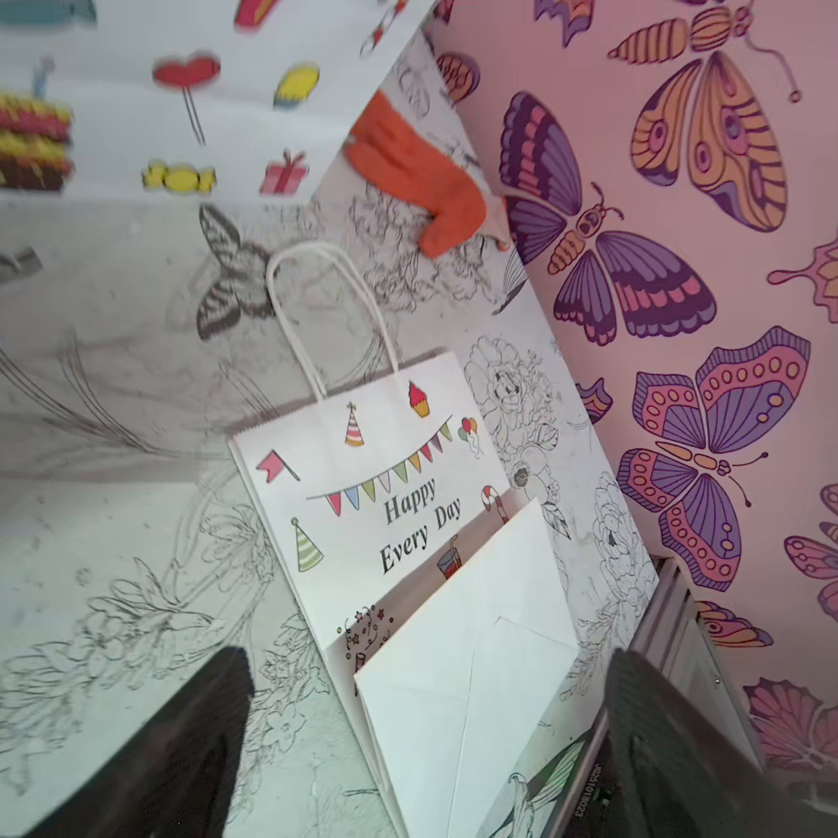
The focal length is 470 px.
To center the bag seen at (117, 100) on the tool axis, the gripper moves 14.1 cm to the left and 10.9 cm up.
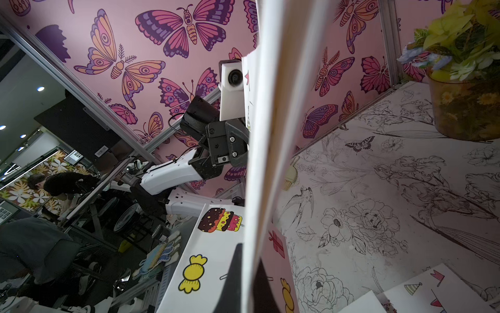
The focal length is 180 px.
To center the paper seen at (435, 292) on the tool axis, the gripper moves 33.4 cm to the right and 25.7 cm down.
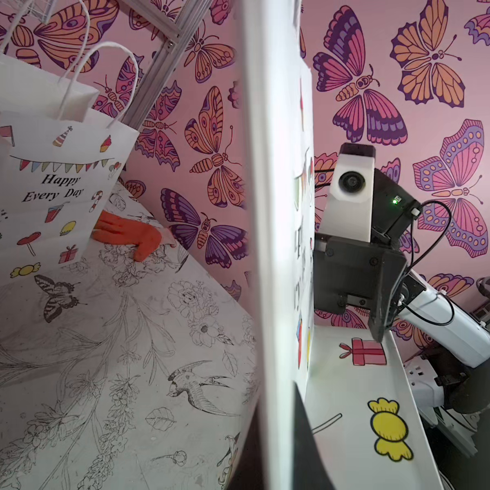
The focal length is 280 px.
To center the bag seen at (14, 157) on the tool axis, the gripper moves 28.2 cm to the left and 3.0 cm up.
